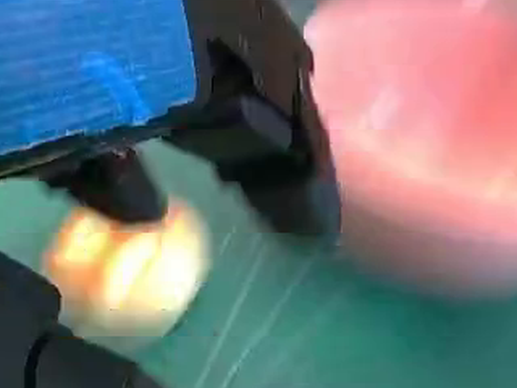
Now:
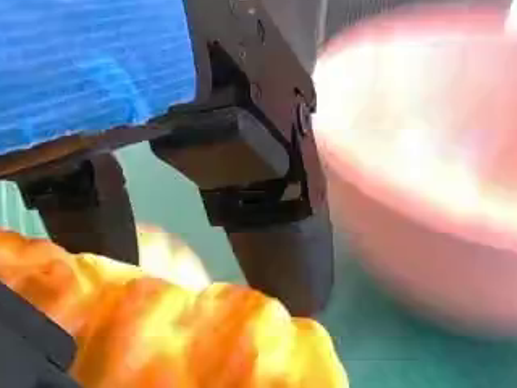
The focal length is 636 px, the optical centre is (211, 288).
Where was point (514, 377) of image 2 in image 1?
[464, 320]
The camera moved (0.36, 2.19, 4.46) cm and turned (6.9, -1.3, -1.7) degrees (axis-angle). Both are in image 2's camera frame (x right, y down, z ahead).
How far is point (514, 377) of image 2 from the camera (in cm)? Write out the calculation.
Same point in image 1: (464, 320)
Lens distortion: small
Corrected for the turn = (464, 320) rotated by (-6.9, 1.3, 1.7) degrees = (482, 406)
Parallax in x = 482 - 514 = -32 px
Pixels from centre = 482 - 211 = 271 px
Depth = (focal length * move right - pixels from centre * move ahead) / parallax = (636 * 0.36 - 271 * 4.46) / (-32) = (228.96 - 1208.66) / (-32) = -979.7 / (-32) = 30.6 cm
